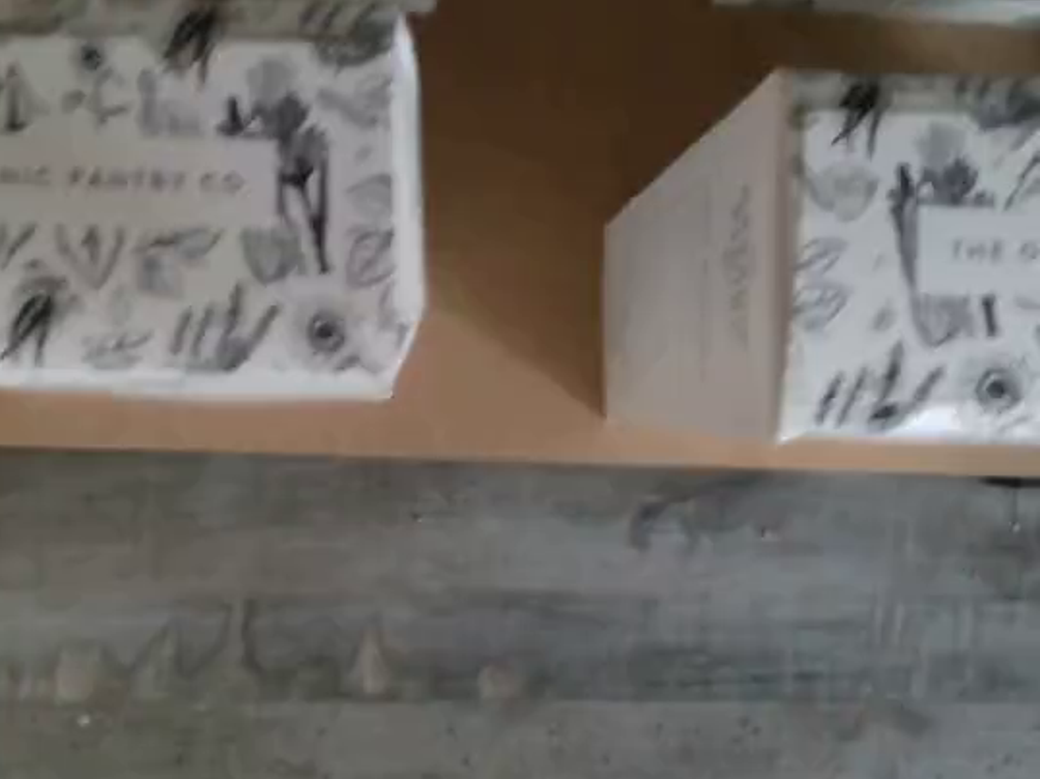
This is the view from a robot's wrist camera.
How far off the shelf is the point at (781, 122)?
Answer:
Approximately 0.181 metres
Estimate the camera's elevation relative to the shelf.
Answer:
Approximately 0.379 metres
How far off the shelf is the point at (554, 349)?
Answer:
Approximately 0.000 metres
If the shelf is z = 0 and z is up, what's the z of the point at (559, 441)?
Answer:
Approximately 0.000 metres
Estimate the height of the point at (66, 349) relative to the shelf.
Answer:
Approximately 0.182 metres
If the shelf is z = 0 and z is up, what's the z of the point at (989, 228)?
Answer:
Approximately 0.188 metres
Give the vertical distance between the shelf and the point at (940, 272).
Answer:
Approximately 0.187 metres
